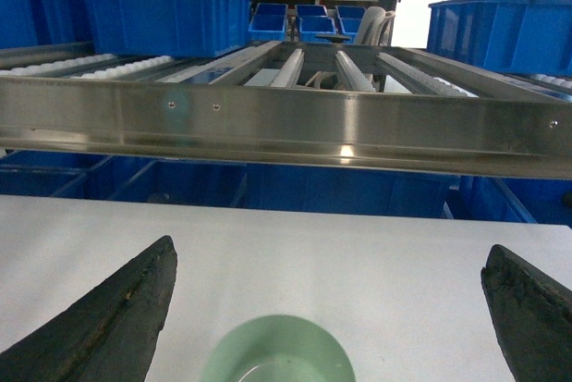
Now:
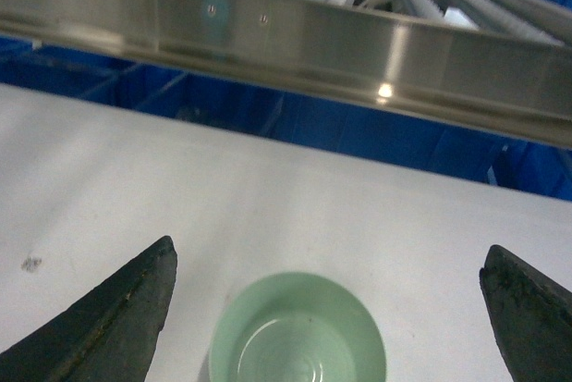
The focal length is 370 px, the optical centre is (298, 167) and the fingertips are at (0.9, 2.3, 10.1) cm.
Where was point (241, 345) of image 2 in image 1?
out of view
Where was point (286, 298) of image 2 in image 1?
[263, 344]
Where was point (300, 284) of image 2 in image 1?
[274, 327]
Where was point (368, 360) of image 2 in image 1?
out of view
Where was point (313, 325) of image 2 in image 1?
[292, 365]
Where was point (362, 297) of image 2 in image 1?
[334, 333]
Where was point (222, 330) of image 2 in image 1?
[206, 378]
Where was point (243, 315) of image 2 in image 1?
[225, 365]
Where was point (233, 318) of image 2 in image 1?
[216, 367]
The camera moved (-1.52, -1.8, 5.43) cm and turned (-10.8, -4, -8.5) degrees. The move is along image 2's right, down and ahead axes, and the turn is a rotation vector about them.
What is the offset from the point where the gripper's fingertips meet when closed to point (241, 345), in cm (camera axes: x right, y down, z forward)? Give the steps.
In image 1: out of view, so can't triangulate
Estimated depth ≈ 28.2 cm
Right of the camera = (x - centre x) × depth / focal length = (241 - 298) × 28.2 / 370 = -4.3 cm
Down from the camera = (y - centre y) × depth / focal length = (345 - 167) × 28.2 / 370 = 13.6 cm
Offset = (right, down, depth) - fingertips = (-4.3, 13.6, 28.2) - (0.9, 2.3, 10.1) = (-5.2, 11.3, 18.1) cm
Between the fingers? no
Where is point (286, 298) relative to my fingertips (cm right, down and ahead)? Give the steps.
In image 1: (263, 344)
Lens distortion: small
With the camera's turn undone = (263, 344) rotated by (10.8, 4, 8.5) degrees = (271, 259)
Disparity in y = 259 - 298 = -39 px
Pixels from centre = 259 - 167 = 92 px
Depth = (focal length × move down - pixels from centre × move ahead) / disparity = (370 × (-1.8) - 92 × 5.43) / (-39) = (-666 - 499.56) / (-39) = -1165.56 / (-39) = 29.9 cm
Right of the camera = (x - centre x) × depth / focal length = (286 - 298) × 29.9 / 370 = -1.0 cm
Down from the camera = (y - centre y) × depth / focal length = (298 - 167) × 29.9 / 370 = 10.6 cm
Offset = (right, down, depth) - fingertips = (-1.0, 10.6, 29.9) - (0.9, 2.3, 10.1) = (-1.9, 8.3, 19.8) cm
Between the fingers? no
